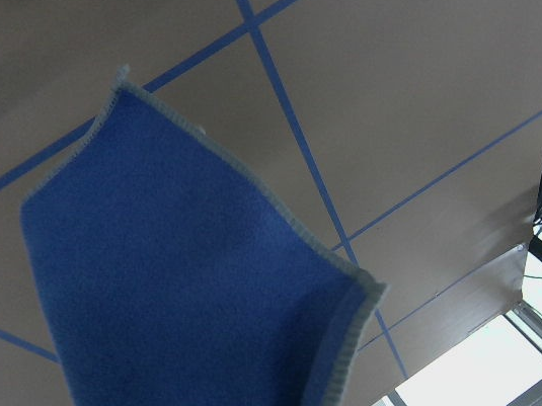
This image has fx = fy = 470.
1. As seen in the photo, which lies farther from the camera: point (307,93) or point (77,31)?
point (307,93)
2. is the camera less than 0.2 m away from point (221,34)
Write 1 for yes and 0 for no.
0
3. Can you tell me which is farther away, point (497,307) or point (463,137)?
point (497,307)
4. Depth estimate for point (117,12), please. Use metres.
0.371 m
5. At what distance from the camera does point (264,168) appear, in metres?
0.550 m
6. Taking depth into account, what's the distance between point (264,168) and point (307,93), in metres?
0.099 m
